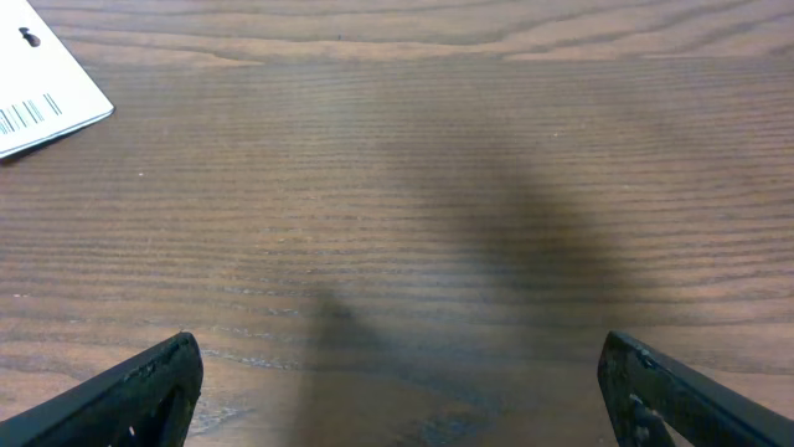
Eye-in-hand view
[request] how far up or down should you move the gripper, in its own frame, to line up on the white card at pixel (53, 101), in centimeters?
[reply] The gripper should go 4.1 centimeters up.
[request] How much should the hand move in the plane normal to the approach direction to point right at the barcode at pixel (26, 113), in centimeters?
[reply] Shift 19.6 centimeters left and 3.5 centimeters up.
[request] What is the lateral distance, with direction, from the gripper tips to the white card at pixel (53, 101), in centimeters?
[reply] Maybe 18.7 centimeters left.
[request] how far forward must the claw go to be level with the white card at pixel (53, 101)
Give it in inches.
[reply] 6.0 inches more.
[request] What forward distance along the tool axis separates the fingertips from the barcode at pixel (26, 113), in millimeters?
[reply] About 144 millimeters, forward only.
